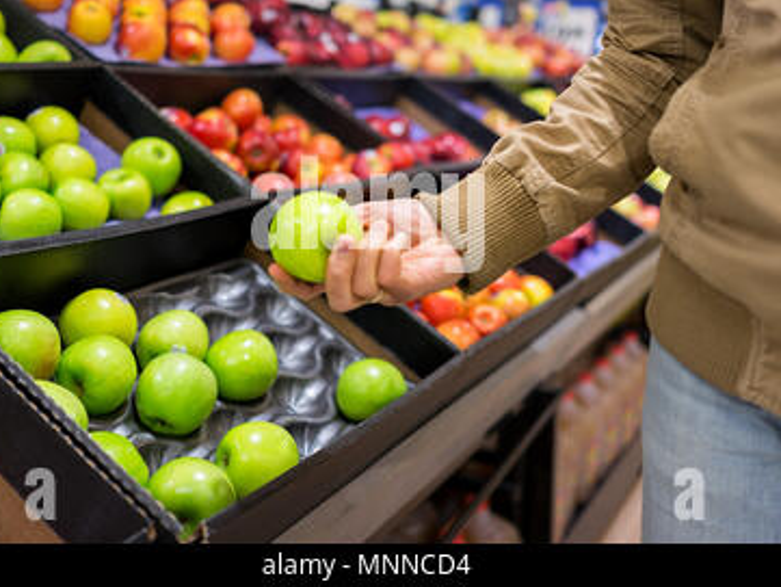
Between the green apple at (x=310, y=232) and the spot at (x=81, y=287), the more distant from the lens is the spot at (x=81, y=287).
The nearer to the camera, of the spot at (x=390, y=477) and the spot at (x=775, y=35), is the spot at (x=775, y=35).
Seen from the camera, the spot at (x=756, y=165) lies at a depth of 72.9cm.
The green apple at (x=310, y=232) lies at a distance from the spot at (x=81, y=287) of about 30.1cm.
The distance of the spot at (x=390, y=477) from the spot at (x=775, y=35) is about 56.5cm.
